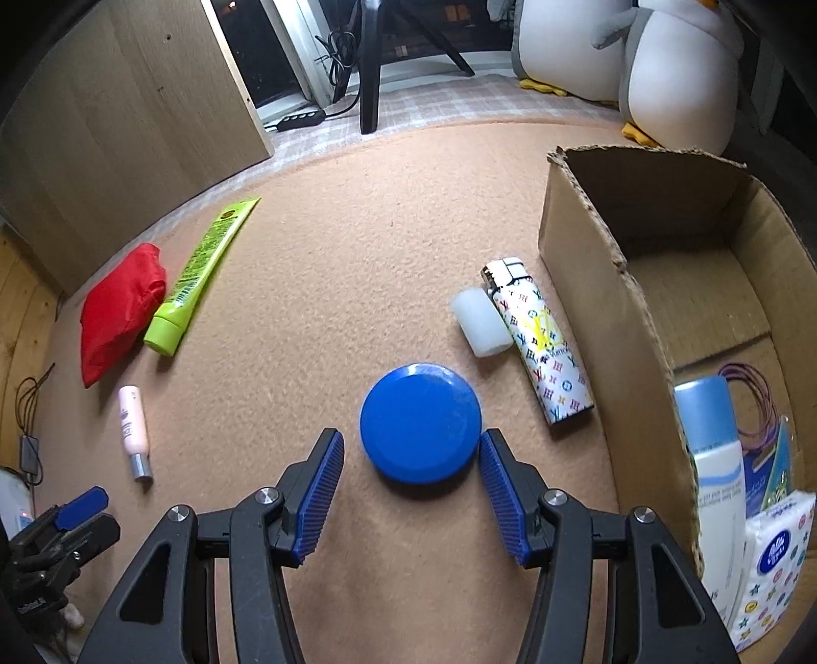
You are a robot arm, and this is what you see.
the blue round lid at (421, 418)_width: 4.9 centimetres
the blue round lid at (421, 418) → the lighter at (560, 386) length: 5.9 centimetres
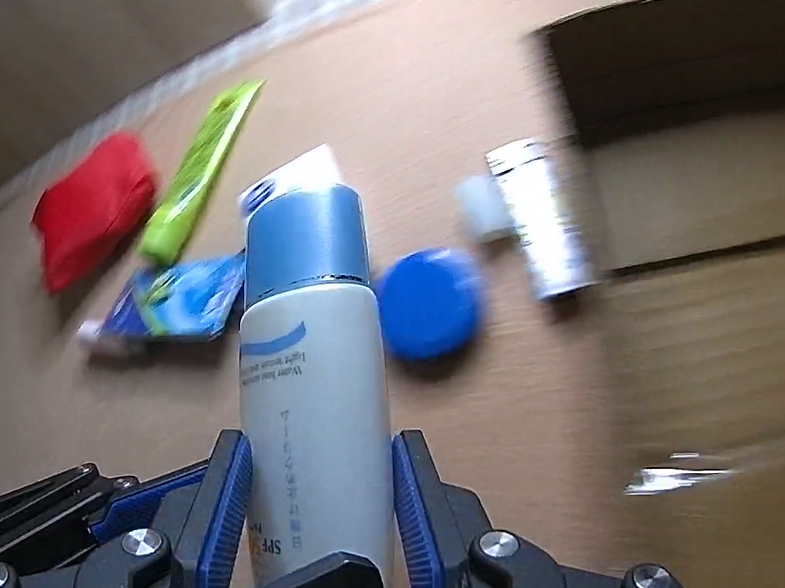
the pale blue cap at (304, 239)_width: 3.3 centimetres
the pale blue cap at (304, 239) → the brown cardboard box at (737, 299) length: 17.3 centimetres
